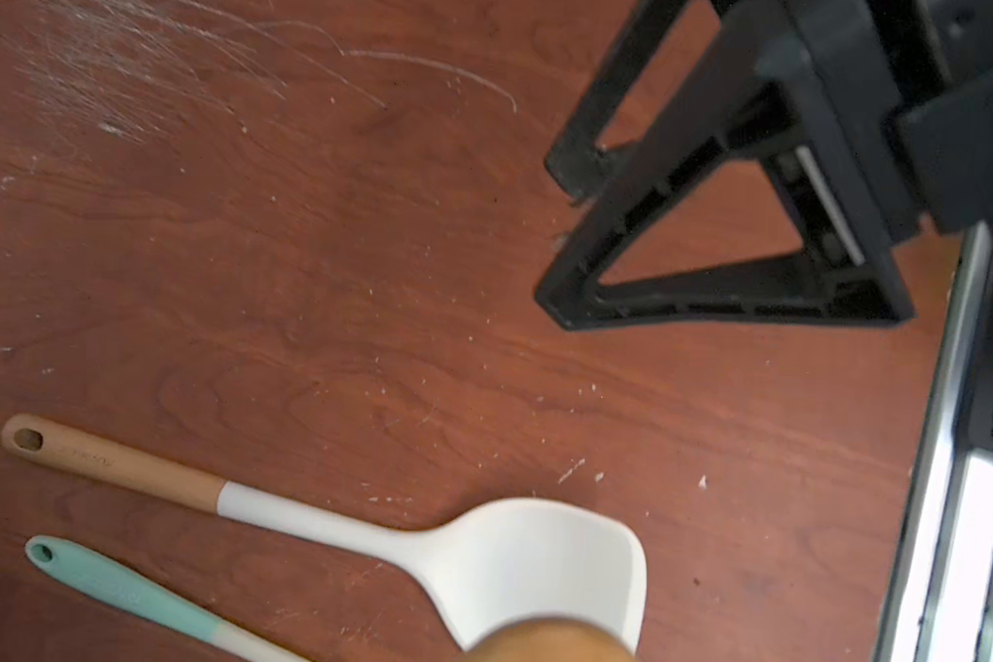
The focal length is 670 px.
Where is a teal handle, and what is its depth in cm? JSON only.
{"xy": [69, 563], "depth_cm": 35.0}
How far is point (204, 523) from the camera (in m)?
0.36
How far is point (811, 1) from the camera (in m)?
0.11
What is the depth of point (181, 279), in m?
0.39
